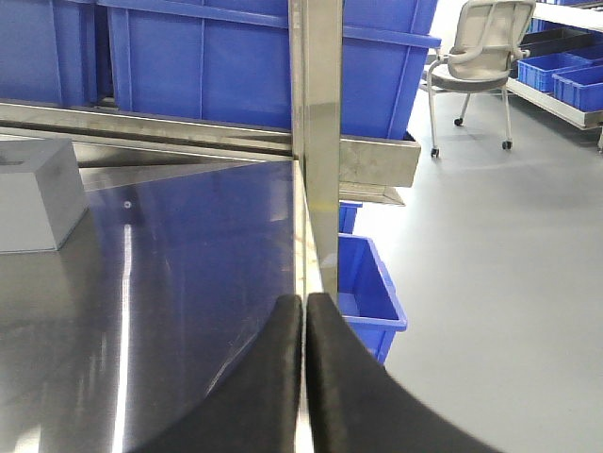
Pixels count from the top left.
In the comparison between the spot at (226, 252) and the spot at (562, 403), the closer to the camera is the spot at (226, 252).
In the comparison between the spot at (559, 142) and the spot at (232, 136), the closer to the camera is the spot at (232, 136).
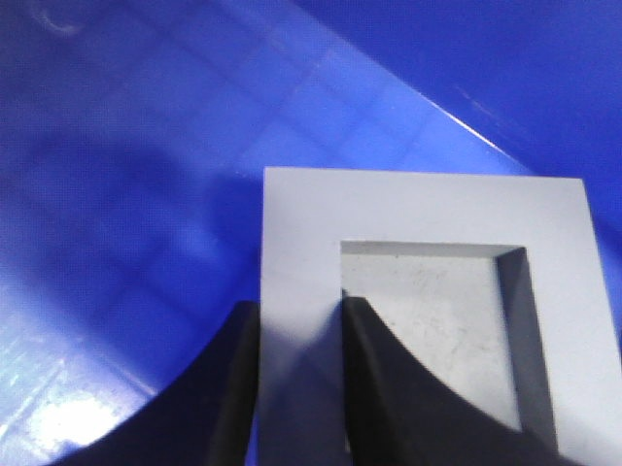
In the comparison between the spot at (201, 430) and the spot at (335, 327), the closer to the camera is the spot at (201, 430).
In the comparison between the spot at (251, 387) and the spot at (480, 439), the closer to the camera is the spot at (480, 439).
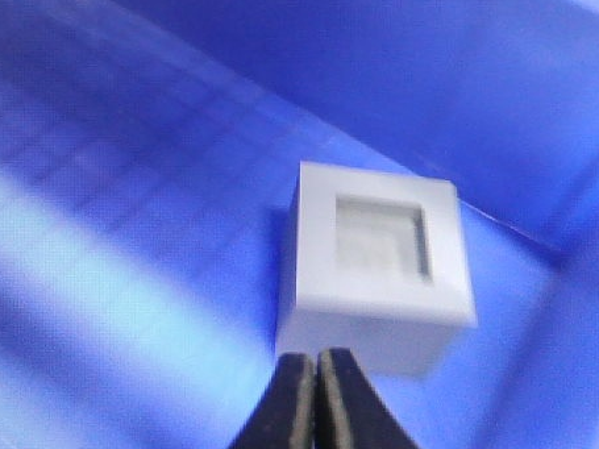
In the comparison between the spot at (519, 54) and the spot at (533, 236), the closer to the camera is the spot at (519, 54).
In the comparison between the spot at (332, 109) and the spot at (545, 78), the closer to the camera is the spot at (545, 78).
